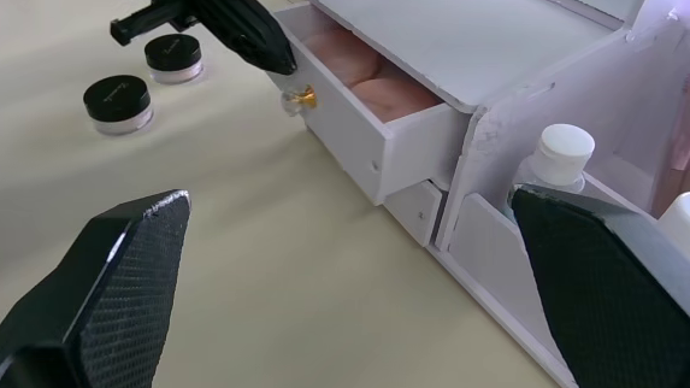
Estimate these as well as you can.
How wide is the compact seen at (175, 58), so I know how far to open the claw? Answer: 0.050 metres.
